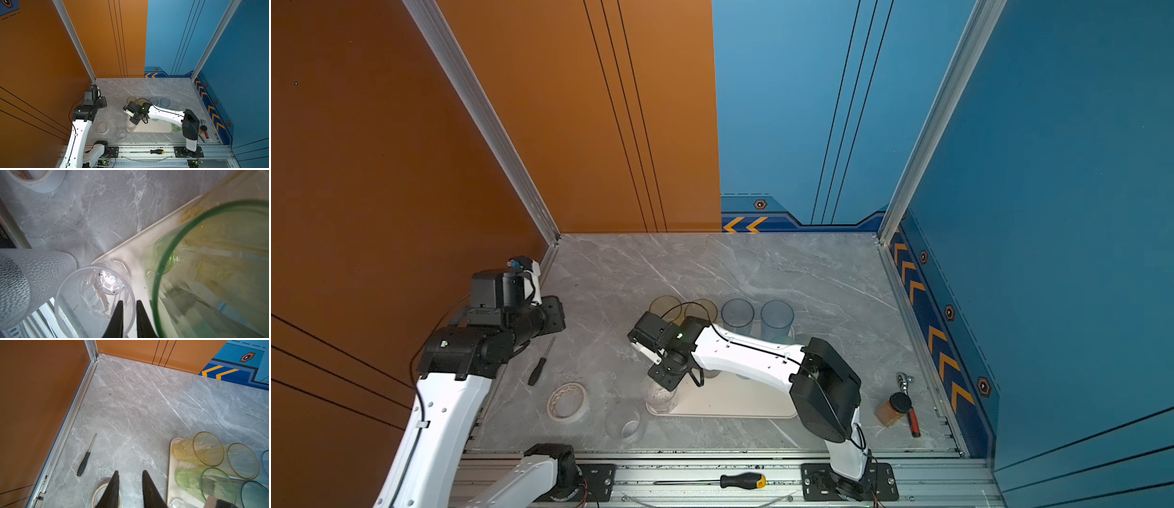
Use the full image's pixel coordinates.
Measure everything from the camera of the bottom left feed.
Estimate how far the small black screwdriver at x=86, y=460 sits to the left or right of the gripper tips. No need to be exact.
Answer: left: 16 cm
Could you estimate how far the small black screwdriver at x=86, y=460 is from the camera? No need to be exact.
Answer: roughly 33 cm
